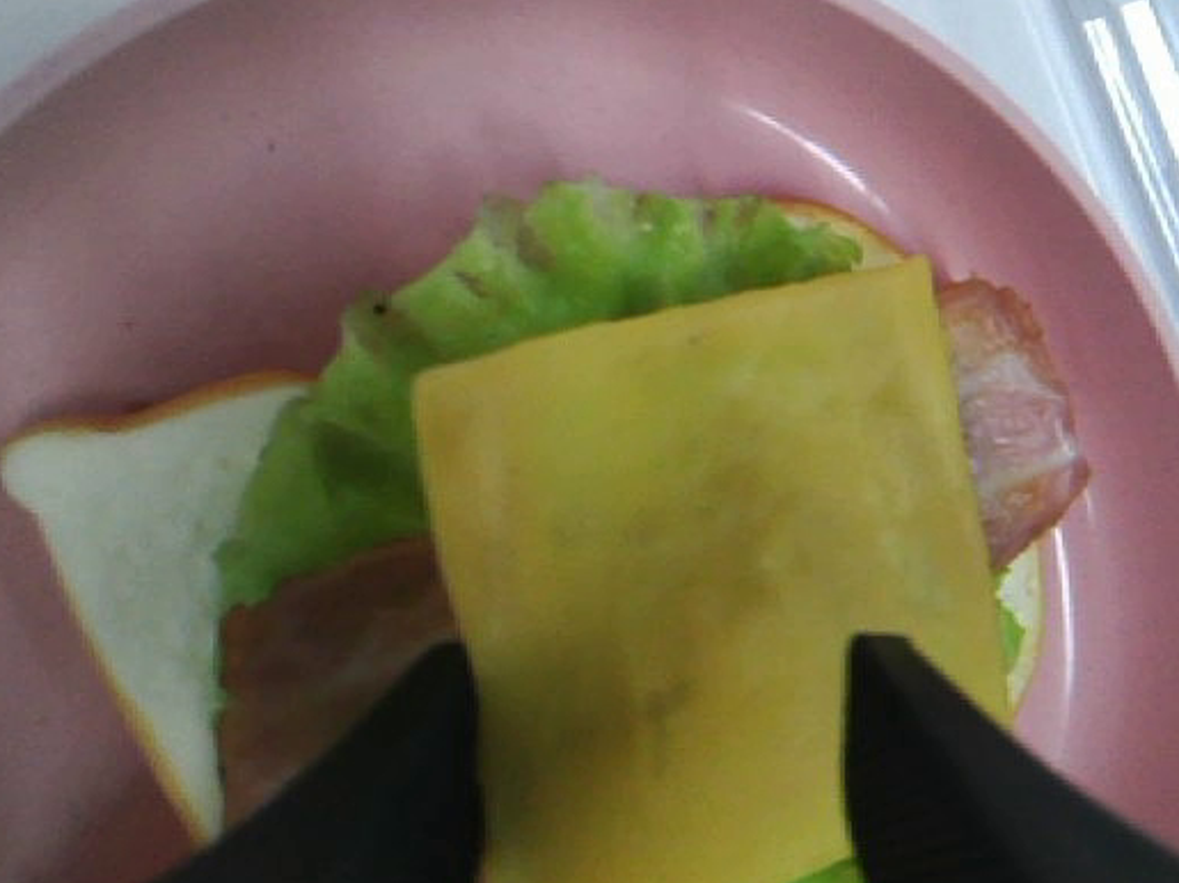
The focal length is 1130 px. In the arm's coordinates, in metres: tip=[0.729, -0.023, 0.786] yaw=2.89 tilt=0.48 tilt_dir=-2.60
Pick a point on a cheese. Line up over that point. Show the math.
Cheese: pixel (690, 609)
Going straight down, the gripper lands at: (641, 705)
Offset right in the image ≈ 0.007 m
Offset up in the image ≈ 0.010 m
Image right, in the arm's axes = (cos(yaw), sin(yaw)) = (cos(2.89), sin(2.89)) = (-0.969, 0.249)
Image up, in the arm's axes = (-sin(yaw), cos(yaw)) = (-0.249, -0.969)
Move = offset right × image right + offset up × image up = 0.007 × (-0.969, 0.249) + 0.010 × (-0.249, -0.969) = (-0.009, -0.008) m
New position = tip + move = (0.729, -0.023) + (-0.009, -0.008) = (0.720, -0.031) m
Distance to move = √((-0.009)² + (-0.008)²) = 0.012 m
Lined up before the move (within 0.02 m)? 0.012 < 0.02, so yes
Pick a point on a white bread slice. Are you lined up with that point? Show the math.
White bread slice: pixel (117, 497)
Going straight down, the gripper lands at: (641, 705)
Offset right in the image ≈ -0.054 m
Offset up in the image ≈ 0.022 m
Image right, in the arm's axes = (cos(yaw), sin(yaw)) = (cos(2.89), sin(2.89)) = (-0.969, 0.249)
Image up, in the arm's axes = (-sin(yaw), cos(yaw)) = (-0.249, -0.969)
Move = offset right × image right + offset up × image up = -0.054 × (-0.969, 0.249) + 0.022 × (-0.249, -0.969) = (0.047, -0.035) m
New position = tip + move = (0.729, -0.023) + (0.047, -0.035) = (0.776, -0.058) m
Distance to move = √(0.047² + (-0.035)²) = 0.059 m
Lined up (within 0.02 m)? 0.059 ≥ 0.02, so no
